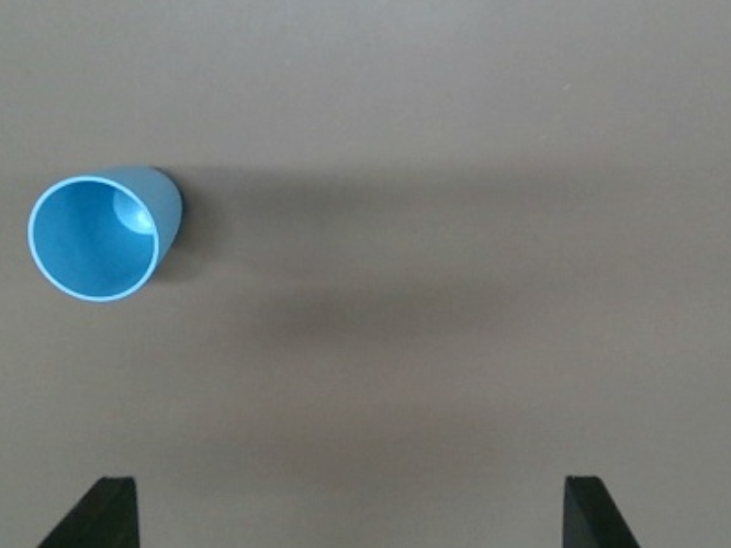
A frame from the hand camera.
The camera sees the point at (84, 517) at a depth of 0.137 metres.
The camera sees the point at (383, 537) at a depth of 0.632 metres.
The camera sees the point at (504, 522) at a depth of 0.625 metres.
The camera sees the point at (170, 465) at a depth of 0.610 metres.
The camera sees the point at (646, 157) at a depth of 0.516 metres.
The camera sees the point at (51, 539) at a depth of 0.130 metres.
